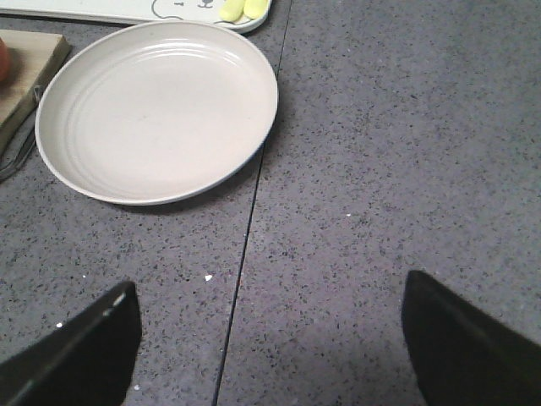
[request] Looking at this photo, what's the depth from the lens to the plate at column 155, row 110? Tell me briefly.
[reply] Maybe 364 mm.
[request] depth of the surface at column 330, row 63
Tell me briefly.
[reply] 382 mm from the camera.
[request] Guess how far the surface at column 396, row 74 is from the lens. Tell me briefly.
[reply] About 368 mm from the camera.
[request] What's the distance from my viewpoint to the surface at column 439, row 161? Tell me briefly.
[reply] About 316 mm from the camera.
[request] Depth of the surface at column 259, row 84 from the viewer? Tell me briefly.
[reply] About 355 mm from the camera.
